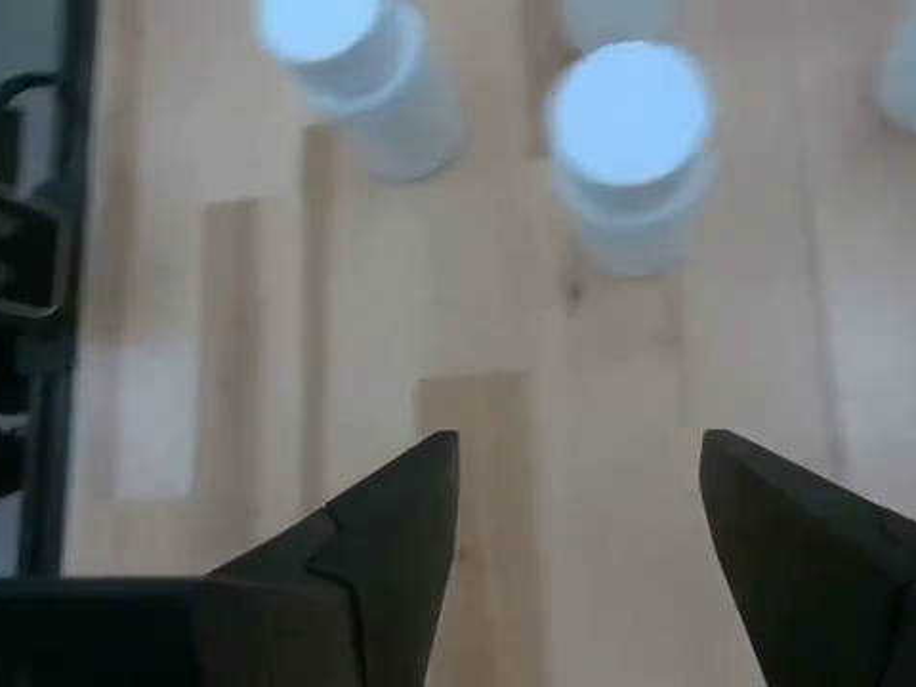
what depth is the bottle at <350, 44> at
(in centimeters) 16 cm
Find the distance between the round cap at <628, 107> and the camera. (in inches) 5 in
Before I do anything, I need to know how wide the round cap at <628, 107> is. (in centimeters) 4 cm
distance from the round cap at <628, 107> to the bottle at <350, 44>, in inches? 3 in
